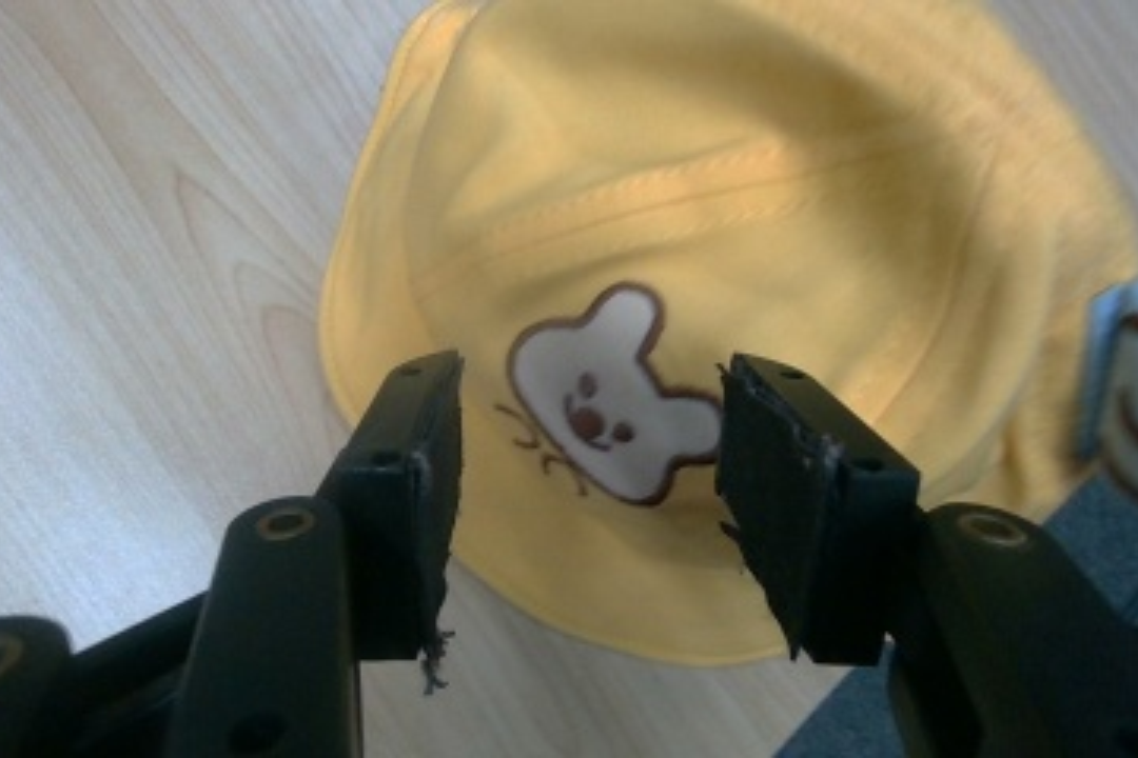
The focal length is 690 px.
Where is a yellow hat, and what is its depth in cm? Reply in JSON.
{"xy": [674, 181], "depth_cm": 13.1}
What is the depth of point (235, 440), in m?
0.189
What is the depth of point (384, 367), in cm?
18.4
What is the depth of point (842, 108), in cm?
11.7
